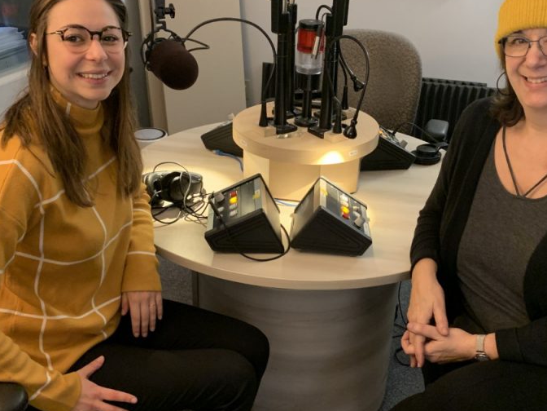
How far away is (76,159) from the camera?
1189mm

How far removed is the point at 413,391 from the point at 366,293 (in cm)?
58

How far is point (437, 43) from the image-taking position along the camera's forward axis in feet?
10.4

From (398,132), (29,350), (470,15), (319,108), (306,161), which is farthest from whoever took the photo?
(470,15)

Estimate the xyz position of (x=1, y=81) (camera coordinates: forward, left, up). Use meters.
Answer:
(2.29, 1.04, 0.47)

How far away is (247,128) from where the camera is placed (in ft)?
5.26

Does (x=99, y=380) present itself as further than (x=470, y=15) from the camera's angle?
No

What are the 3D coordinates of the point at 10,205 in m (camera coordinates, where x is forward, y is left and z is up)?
(1.06, 0.46, 0.00)

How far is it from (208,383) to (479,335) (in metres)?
0.58

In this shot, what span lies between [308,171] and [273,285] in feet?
1.28

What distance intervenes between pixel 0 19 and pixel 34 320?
5.83ft

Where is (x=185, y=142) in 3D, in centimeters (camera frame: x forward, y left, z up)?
(201, 29, 21)

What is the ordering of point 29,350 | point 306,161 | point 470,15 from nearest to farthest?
point 29,350, point 306,161, point 470,15

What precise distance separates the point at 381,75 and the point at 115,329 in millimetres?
1502

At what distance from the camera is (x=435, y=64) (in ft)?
10.5

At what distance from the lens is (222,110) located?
338 centimetres

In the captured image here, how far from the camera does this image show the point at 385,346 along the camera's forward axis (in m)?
1.78

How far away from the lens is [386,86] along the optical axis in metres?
2.36

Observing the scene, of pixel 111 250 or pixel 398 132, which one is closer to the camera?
pixel 111 250

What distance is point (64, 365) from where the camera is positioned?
123 cm

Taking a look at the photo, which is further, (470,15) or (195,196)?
(470,15)

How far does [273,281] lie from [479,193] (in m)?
0.50

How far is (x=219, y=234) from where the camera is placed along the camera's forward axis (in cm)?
137
